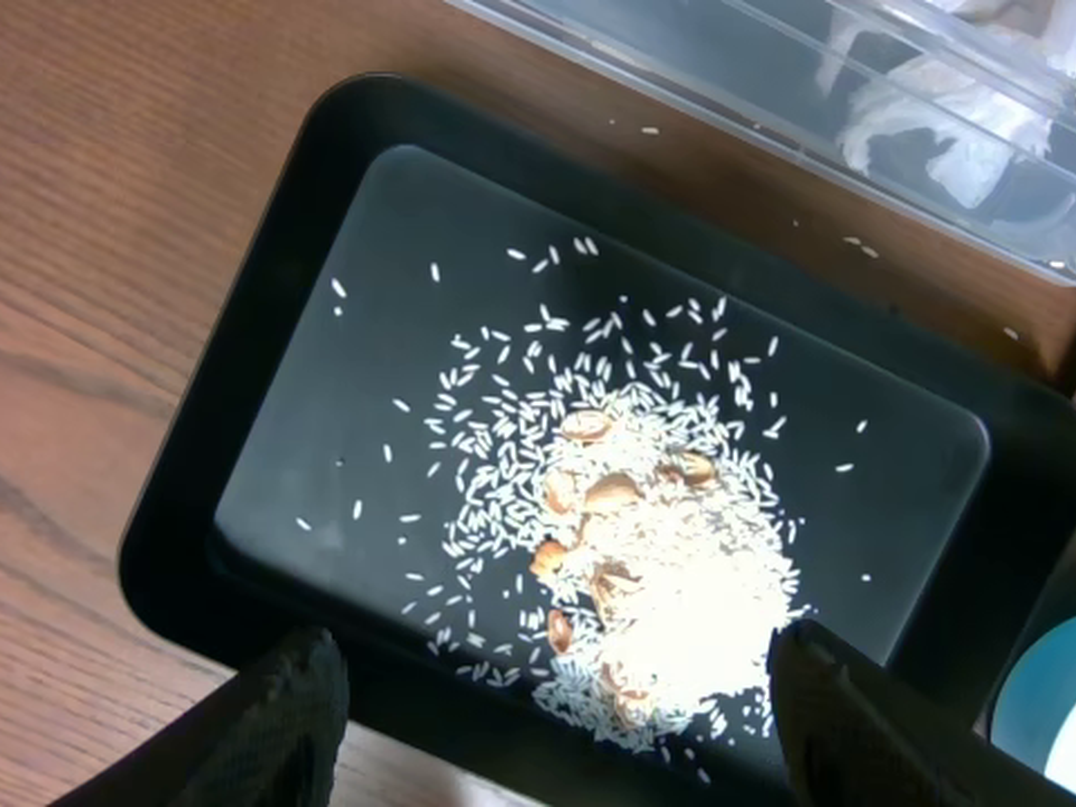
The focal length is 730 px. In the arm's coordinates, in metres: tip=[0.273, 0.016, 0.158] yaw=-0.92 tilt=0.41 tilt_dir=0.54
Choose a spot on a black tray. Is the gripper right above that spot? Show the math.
Black tray: pixel (418, 189)
Spot straight below the gripper: (525, 478)
Gap right in the image ≈ -0.038 m
Gap up in the image ≈ 0.100 m
Image right, in the arm's axes = (cos(yaw), sin(yaw)) = (cos(-0.92), sin(-0.92)) = (0.606, -0.796)
Image up, in the arm's axes = (-sin(yaw), cos(yaw)) = (0.796, 0.606)
Move = gap right · image right + gap up · image up = -0.038 · (0.606, -0.796) + 0.100 · (0.796, 0.606) = (0.057, 0.091) m
Target = tip + move = (0.273, 0.016) + (0.057, 0.091) = (0.330, 0.107) m
Distance to move = √(0.057² + 0.091²) = 0.107 m
Lined up (within 0.02 m)? 0.107 ≥ 0.02, so no
